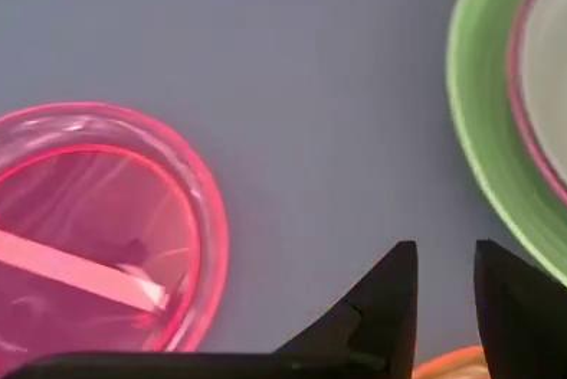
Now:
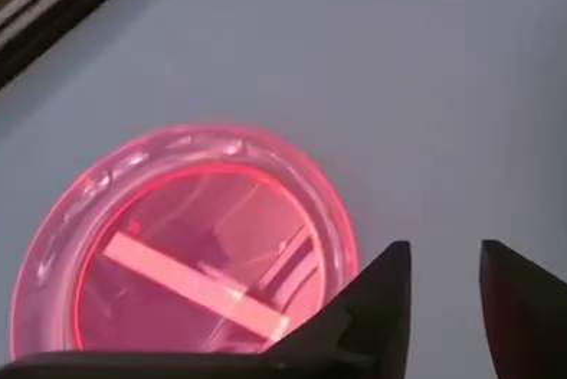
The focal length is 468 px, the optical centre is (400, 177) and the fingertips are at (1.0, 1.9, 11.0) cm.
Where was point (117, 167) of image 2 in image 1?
out of view
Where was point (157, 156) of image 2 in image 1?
[10, 139]
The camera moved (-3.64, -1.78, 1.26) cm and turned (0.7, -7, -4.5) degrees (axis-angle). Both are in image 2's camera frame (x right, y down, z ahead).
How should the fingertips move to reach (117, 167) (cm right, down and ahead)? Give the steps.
Same point in image 1: out of view, so can't triangulate
Depth by eye ≈ 23.4 cm
Right of the camera ≈ -14.3 cm
Down from the camera ≈ -0.5 cm
From the fingertips = (right, down, depth) − fingertips = (-14.3, -0.5, 23.4) − (1.0, 1.9, 11.0) = (-15.3, -2.4, 12.4) cm
If I closed now, would that point be between the fingertips? no
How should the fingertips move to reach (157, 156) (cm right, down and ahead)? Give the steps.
Same point in image 1: (10, 139)
Lens distortion: small
Corrected for the turn = (10, 139) rotated by (-0.7, 7, 4.5) degrees = (102, 122)
Shift in x = 102 − 157 = -55 px
Pixels from centre = 102 − 400 = -298 px
Depth = (focal length × move right − pixels from centre × move ahead) ÷ shift = (468 × (-3.64) − (-298) × 1.26) ÷ (-55) = (-1703.52 − (-375.48)) ÷ (-55) = -1328.04 ÷ (-55) = 24.1 cm
Right of the camera = (x − centre x) × depth ÷ focal length = (157 − 400) × 24.1 ÷ 468 = -12.5 cm
Down from the camera = (y − centre y) × depth ÷ focal length = (156 − 177) × 24.1 ÷ 468 = -1.1 cm
From the fingertips = (right, down, depth) − fingertips = (-12.5, -1.1, 24.1) − (1.0, 1.9, 11.0) = (-13.5, -3.0, 13.1) cm
If I closed now, would that point be between the fingertips? no
